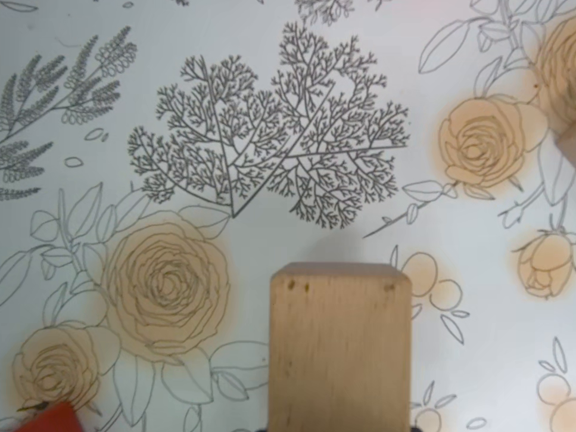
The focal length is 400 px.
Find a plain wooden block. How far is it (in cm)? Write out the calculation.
Pixel: (339, 308)
Edges: (268, 421), (408, 423)
Size in the image = √((408 − 268)² + (423 − 421)²) = 140 px
True size ≈ 2.8 cm
Distance = focal length × true size ÷ size in the image = 400 × 2.8 ÷ 140 = 8.0 cm
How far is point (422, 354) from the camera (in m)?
0.123
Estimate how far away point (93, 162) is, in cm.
12.5
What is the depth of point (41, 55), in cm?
12.6
